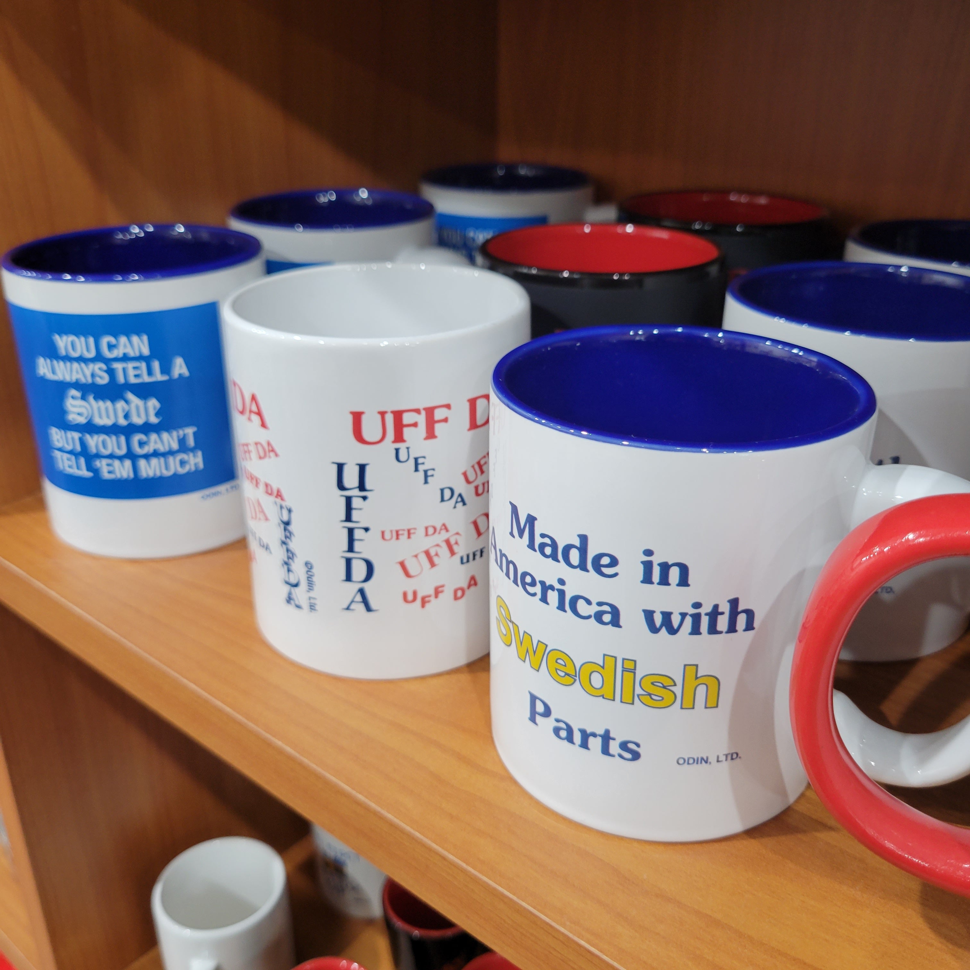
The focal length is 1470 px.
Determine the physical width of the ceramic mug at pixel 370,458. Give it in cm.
around 6.8cm

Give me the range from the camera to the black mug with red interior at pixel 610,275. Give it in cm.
around 43.2cm

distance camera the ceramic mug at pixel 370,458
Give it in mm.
around 391mm

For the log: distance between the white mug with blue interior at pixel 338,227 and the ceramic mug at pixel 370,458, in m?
around 0.149m

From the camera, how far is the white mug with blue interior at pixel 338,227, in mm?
around 513mm

